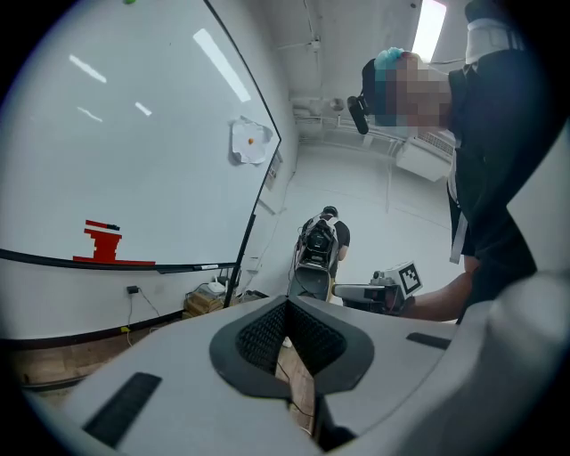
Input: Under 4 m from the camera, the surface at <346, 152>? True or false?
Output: true
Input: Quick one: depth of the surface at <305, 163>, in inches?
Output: 102.5 in
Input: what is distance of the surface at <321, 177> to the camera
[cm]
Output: 249.5 cm
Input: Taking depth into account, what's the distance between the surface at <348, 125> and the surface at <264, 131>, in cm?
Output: 206.0 cm
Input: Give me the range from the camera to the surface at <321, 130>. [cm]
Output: 215.4 cm
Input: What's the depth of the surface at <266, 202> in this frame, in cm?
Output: 195.7 cm
